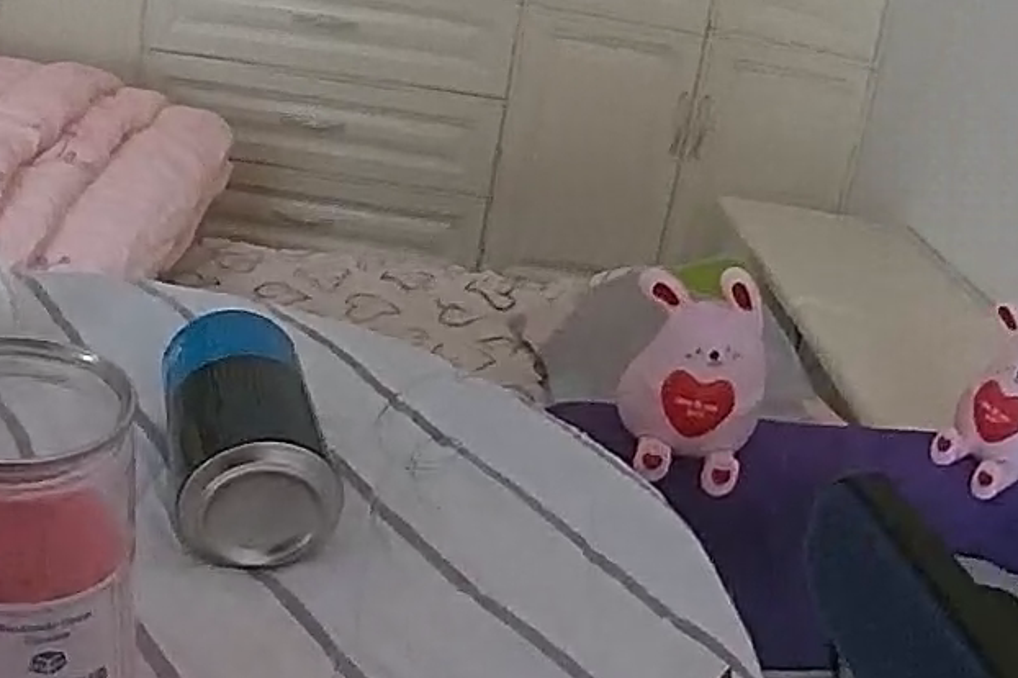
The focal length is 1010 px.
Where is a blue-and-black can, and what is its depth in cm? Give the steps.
Location: (256, 500)
Opposite edges: (173, 444), (321, 433)
Span in pixels = sqrt((321 - 173)^2 + (444 - 433)^2) = 148 px
Actual span: about 5.8 cm
Depth = focal length * actual span / span in pixels = 1010 * 5.8 / 148 = 39.6 cm
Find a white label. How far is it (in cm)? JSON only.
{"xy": [48, 670], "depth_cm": 23.7}
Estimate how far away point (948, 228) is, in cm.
160.5
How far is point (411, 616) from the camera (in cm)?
36.4
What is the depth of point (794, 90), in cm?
206.1
